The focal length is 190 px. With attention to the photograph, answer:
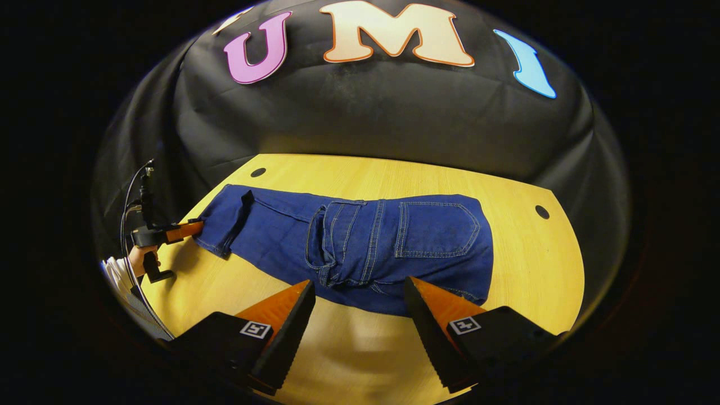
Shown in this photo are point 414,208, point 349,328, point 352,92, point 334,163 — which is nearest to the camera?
point 349,328

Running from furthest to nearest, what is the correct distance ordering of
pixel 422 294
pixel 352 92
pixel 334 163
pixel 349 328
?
pixel 334 163, pixel 352 92, pixel 349 328, pixel 422 294

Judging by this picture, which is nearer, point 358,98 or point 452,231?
point 452,231

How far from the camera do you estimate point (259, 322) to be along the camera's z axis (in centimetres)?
7.1

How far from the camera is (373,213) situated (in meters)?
0.279

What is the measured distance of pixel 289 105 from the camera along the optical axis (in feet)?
1.424

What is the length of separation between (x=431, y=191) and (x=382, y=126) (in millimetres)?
232

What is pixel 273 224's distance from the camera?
35.4cm

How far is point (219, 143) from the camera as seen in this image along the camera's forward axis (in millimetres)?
487

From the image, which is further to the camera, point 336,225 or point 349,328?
point 336,225

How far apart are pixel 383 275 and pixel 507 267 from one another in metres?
0.240

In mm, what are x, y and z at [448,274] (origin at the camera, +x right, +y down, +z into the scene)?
(113, 98, 198)

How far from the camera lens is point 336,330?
0.193 m

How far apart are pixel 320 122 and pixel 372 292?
504 mm

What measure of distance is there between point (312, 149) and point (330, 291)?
50.5 centimetres

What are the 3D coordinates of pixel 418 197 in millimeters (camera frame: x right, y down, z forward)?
(102, -20, 307)

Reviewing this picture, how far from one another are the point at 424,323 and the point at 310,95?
56.2 cm

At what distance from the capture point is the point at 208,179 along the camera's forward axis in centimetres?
59.8

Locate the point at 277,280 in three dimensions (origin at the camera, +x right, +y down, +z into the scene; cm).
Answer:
(-14.1, 14.2, 25.7)

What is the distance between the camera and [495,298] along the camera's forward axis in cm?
19.2

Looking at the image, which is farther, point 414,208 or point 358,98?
point 358,98

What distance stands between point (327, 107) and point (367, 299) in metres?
0.509

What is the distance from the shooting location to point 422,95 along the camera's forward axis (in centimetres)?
32.7
